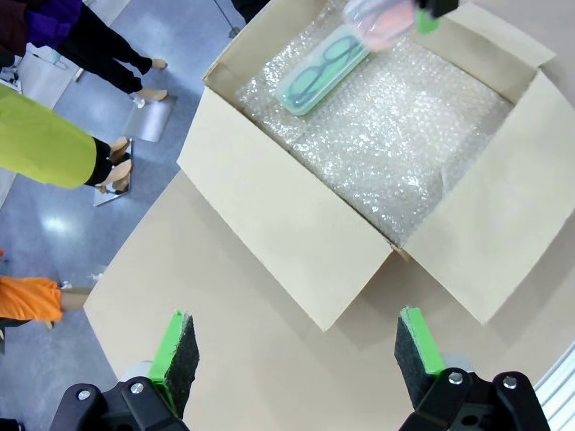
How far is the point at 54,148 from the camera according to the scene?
1556mm

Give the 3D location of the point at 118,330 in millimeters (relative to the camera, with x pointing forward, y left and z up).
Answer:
(592, 309, -210)

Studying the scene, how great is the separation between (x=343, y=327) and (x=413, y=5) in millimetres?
363

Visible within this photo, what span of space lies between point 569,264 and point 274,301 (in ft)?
1.26

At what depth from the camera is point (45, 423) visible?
1852 mm

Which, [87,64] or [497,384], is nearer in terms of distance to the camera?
[497,384]

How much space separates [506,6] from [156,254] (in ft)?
2.31

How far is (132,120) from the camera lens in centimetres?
210.4

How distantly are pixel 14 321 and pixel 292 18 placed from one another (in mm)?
1920

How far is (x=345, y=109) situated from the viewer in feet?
1.59

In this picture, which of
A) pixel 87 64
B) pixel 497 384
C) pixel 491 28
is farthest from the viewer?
pixel 87 64

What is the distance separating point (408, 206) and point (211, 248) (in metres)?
0.29

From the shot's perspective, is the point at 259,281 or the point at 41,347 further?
the point at 41,347

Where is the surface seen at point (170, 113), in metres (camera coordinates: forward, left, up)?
(1.981, 0.679, 0.596)

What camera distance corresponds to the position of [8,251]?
2574 millimetres

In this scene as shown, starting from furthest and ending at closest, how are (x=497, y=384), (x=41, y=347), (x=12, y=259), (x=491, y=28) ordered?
(x=12, y=259)
(x=41, y=347)
(x=491, y=28)
(x=497, y=384)

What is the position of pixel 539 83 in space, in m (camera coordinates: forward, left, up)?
(0.289, -0.257, 0.135)

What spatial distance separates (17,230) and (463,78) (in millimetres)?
3388

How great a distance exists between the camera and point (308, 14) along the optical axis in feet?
1.69

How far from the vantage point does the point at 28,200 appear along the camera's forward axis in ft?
8.42

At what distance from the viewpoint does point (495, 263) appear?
307 millimetres

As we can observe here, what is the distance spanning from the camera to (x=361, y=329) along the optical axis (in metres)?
0.42

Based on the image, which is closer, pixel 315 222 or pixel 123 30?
pixel 315 222
